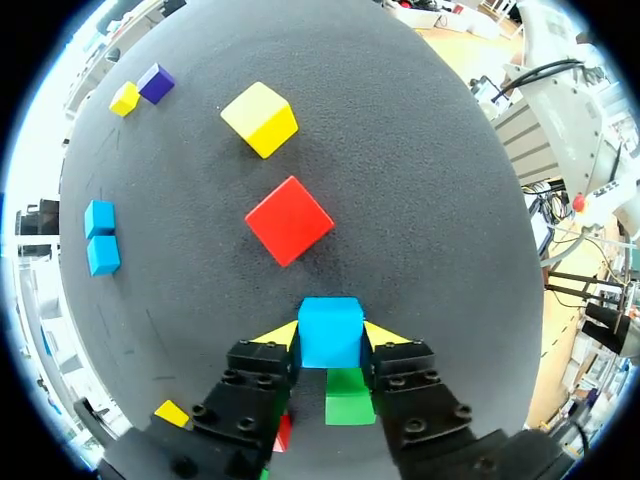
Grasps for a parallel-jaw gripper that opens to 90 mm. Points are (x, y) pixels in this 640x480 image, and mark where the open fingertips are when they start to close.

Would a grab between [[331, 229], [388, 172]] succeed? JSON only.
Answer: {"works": false, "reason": "finger_hits_object"}

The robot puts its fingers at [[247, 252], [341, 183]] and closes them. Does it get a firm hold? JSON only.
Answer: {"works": true}

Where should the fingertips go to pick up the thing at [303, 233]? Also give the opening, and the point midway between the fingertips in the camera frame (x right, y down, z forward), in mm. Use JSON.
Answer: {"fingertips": [[261, 255], [334, 192]], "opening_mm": 53, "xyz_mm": [-18, -11, 112]}

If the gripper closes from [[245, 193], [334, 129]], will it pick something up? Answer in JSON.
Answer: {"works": false, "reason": "slips"}

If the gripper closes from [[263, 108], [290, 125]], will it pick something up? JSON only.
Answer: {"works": false, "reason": "too_narrow"}

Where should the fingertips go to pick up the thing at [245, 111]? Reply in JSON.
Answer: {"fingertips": [[233, 156], [296, 102]]}

